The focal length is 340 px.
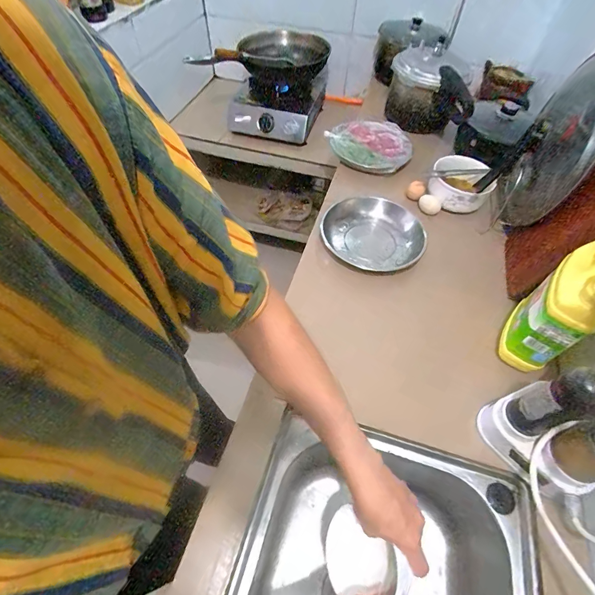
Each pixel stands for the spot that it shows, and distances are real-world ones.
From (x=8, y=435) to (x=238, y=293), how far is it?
184mm

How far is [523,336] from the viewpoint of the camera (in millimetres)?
541

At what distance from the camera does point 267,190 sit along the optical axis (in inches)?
60.22

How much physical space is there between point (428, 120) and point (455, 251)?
1.533 feet

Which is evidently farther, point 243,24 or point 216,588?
point 243,24

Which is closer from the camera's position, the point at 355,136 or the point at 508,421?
the point at 508,421

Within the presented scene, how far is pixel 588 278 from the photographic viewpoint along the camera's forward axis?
45.5 centimetres

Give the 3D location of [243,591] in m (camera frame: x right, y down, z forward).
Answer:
(-0.070, 0.381, 0.441)

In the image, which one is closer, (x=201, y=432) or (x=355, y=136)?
(x=201, y=432)

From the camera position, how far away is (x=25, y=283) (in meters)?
0.184

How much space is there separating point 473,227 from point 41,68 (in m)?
0.838

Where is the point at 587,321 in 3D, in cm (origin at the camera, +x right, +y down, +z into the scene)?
(38.2, 3.1, 44.9)

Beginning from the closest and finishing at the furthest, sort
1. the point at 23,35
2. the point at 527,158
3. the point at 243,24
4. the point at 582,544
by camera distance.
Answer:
the point at 23,35, the point at 582,544, the point at 527,158, the point at 243,24

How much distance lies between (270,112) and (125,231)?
1195 mm

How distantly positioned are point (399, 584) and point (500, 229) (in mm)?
717

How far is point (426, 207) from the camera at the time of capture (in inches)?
33.28

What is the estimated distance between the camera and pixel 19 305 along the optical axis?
182mm

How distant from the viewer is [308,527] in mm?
622

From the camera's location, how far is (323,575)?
1.877ft

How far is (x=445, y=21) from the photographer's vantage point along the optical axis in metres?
1.219

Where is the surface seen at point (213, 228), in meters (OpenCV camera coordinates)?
(-0.071, -0.058, 0.290)

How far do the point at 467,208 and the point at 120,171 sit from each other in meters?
0.788

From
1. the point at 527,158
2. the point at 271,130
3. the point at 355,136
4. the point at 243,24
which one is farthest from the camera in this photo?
the point at 243,24
